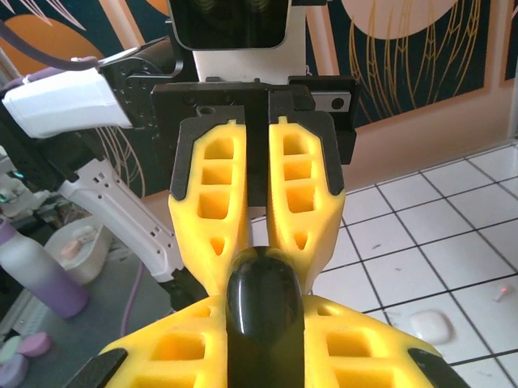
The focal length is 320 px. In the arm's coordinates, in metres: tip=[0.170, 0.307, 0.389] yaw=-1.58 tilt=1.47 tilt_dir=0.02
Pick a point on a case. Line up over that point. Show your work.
Case: at (263, 310)
Going straight down, the gripper lands at: (265, 315)
Offset right in the image ≈ 0.005 m
Offset up in the image ≈ -0.013 m
Image right, in the arm's axes = (cos(yaw), sin(yaw)) = (cos(-1.58), sin(-1.58)) = (-0.009, -1.000)
Image up, in the arm's axes = (-sin(yaw), cos(yaw)) = (1.000, -0.009)
Move = offset right × image right + offset up × image up = 0.005 × (-0.009, -1.000) + (-0.013) × (1.000, -0.009) = (-0.013, -0.005) m
New position = tip + move = (0.170, 0.307) + (-0.013, -0.005) = (0.157, 0.302) m
Length of the move = √((-0.013)² + (-0.005)²) = 0.014 m
Lined up before moving (within 0.02 m)? 0.014 < 0.02, so yes
